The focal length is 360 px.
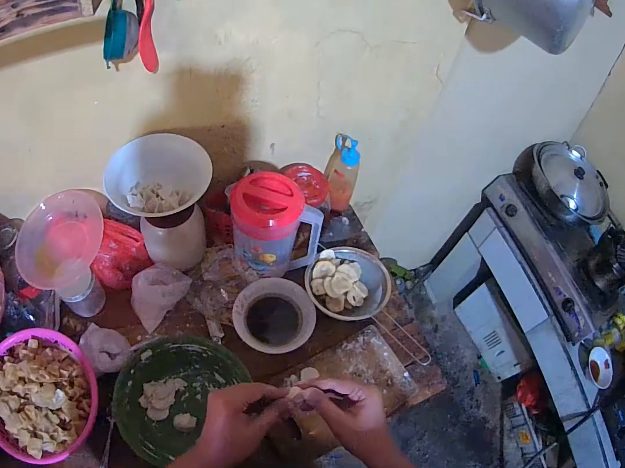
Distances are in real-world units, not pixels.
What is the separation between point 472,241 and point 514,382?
0.744 metres

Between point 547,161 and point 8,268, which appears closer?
point 8,268

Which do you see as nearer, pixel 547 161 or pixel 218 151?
pixel 218 151

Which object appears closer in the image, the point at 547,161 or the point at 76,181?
the point at 76,181

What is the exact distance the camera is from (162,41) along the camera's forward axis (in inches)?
18.92

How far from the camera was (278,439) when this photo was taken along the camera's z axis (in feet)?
1.897

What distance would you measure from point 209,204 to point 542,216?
118.7cm

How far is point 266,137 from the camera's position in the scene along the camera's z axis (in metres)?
0.751

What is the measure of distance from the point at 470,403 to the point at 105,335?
163.3cm

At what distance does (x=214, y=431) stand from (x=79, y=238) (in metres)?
0.511

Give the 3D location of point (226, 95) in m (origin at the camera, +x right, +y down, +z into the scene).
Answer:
(-0.157, -0.260, 0.627)

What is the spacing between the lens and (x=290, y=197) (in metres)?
0.618

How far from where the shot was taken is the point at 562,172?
1137mm

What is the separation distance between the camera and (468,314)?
1.710 meters

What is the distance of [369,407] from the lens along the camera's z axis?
1.132 feet

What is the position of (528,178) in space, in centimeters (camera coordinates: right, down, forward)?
(90.8, -21.6, 129.5)

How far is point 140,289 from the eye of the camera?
2.087 feet

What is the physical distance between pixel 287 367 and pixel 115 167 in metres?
0.515

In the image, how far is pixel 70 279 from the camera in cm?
58.5

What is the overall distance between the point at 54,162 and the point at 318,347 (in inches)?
25.55

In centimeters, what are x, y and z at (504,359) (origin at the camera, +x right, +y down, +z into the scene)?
(95.9, 61.8, 151.8)
